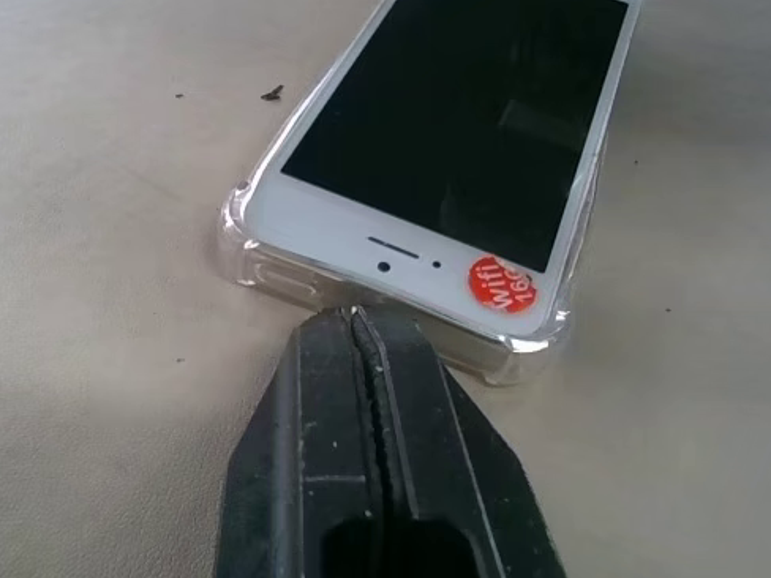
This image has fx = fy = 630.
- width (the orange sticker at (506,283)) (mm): 11
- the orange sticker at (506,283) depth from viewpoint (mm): 101
